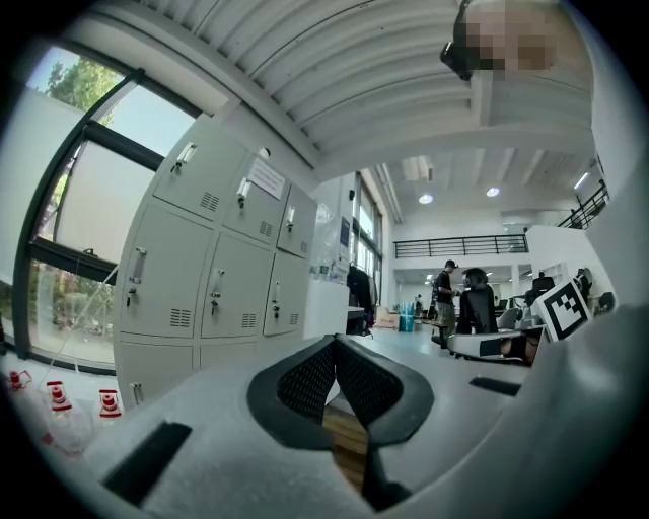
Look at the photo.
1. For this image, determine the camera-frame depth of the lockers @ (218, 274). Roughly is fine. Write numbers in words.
fifty-three centimetres
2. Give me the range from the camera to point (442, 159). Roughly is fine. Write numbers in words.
three hundred fifty centimetres
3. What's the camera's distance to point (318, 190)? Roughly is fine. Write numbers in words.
one hundred ninety-two centimetres
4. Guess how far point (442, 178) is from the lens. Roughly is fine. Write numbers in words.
four hundred nineteen centimetres
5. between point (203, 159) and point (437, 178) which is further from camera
point (437, 178)
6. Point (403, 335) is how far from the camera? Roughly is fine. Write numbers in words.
three hundred forty-five centimetres
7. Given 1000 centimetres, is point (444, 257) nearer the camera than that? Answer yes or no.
yes
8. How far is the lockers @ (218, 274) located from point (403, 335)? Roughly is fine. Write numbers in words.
four hundred eighteen centimetres
